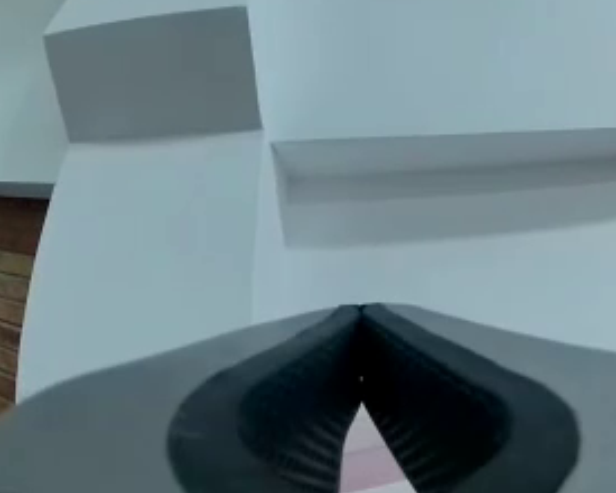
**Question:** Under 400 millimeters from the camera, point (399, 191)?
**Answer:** no

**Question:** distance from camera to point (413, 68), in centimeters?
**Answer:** roughly 55.9 centimeters

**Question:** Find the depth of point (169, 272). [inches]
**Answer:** roughly 19.9 inches

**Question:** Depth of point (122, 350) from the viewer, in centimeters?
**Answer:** roughly 49.1 centimeters

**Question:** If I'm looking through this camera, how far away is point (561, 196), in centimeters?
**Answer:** roughly 62.1 centimeters

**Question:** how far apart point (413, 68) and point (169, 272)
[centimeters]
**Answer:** roughly 55.4 centimeters

